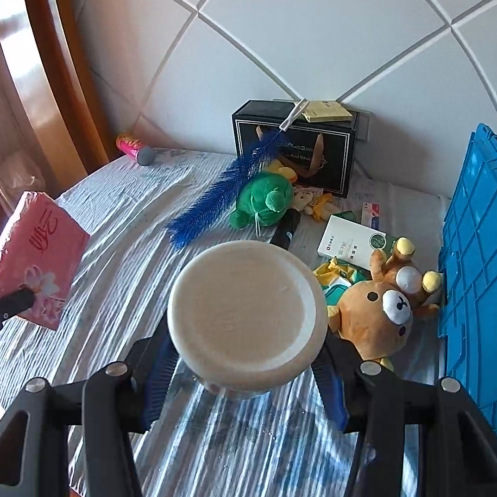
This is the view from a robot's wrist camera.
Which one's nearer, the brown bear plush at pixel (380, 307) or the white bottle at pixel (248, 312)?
Comparing how far the brown bear plush at pixel (380, 307) and the white bottle at pixel (248, 312) are from the camera, the nearer is the white bottle.

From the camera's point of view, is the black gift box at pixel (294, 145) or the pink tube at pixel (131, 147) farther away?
Comparing the black gift box at pixel (294, 145) and the pink tube at pixel (131, 147), the more distant object is the pink tube.

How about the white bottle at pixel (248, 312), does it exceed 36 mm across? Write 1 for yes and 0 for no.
1

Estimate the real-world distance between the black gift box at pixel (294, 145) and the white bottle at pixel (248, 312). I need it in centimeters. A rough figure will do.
Going straight from the black gift box at pixel (294, 145) to the white bottle at pixel (248, 312) covers 57 cm.

